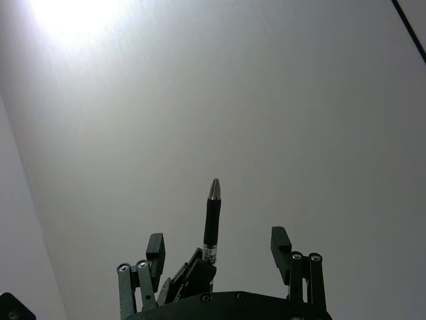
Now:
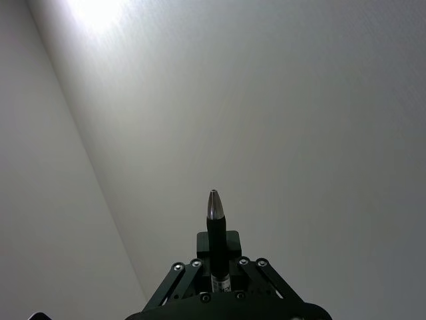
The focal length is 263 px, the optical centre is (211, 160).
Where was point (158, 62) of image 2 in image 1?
[129, 75]
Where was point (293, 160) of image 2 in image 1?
[245, 175]
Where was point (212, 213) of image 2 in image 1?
[214, 195]
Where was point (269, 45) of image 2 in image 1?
[236, 81]
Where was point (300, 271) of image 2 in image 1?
[241, 270]
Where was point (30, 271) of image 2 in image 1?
out of view
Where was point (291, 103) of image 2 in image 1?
[248, 129]
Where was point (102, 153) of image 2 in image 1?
[42, 154]
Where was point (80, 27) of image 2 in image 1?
[41, 23]
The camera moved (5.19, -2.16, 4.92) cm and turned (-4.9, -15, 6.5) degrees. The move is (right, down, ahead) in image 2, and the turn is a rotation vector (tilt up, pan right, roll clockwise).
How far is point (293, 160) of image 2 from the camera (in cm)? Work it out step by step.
Match in image 1: (245, 175)
Lens distortion: small
Without the rotation = (245, 175) rotated by (4.9, 15, -6.5) degrees = (319, 144)
Shift in x = 319 - 293 = 26 px
Pixels from centre = 319 - 211 = 108 px
Depth = (focal length × move right - pixels from centre × move ahead) / shift = (263 × 5.19 - 108 × 4.92) / 26 = (1364.97 - 531.36) / 26 = 833.61 / 26 = 32.1 cm
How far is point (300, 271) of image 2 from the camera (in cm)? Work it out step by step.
Match in image 1: (241, 270)
Lens distortion: small
Without the rotation = (241, 270) rotated by (4.9, 15, -6.5) degrees = (324, 243)
Shift in y = 243 - 271 = -28 px
Pixels from centre = 243 - 160 = 83 px
Depth = (focal length × move down - pixels from centre × move ahead) / shift = (263 × (-2.16) - 83 × 4.92) / (-28) = (-568.08 - 408.36) / (-28) = -976.44 / (-28) = 34.9 cm
